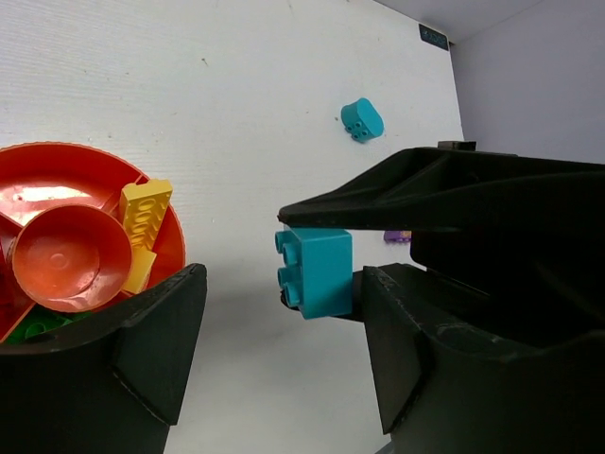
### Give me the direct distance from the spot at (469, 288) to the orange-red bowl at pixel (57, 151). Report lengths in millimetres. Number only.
255

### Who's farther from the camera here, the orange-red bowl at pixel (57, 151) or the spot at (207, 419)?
spot at (207, 419)

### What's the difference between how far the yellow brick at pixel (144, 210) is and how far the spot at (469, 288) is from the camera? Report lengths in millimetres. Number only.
90

